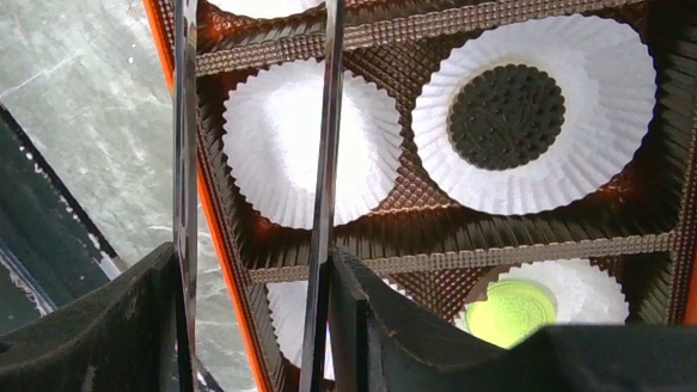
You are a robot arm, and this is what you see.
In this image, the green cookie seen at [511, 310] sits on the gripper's right.
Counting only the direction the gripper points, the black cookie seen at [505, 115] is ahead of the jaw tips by 9.4cm.
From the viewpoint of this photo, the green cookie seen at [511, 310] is 27.9cm away.
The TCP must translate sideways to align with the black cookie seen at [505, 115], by 10.9cm right.
